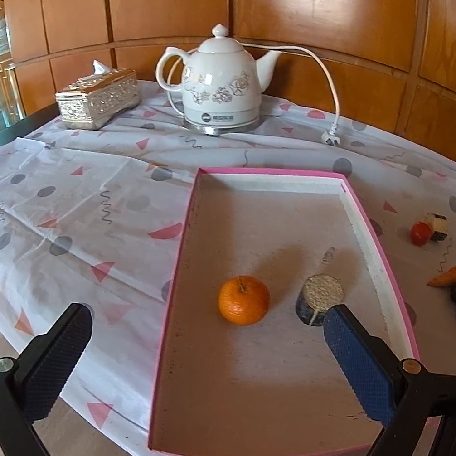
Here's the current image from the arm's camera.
A grasp on the orange fruit at 243,303 requires a jaw opening of about 0.038 metres.
The red tomato at 422,233 and the pink tray at 260,391 are 0.266 metres apart.
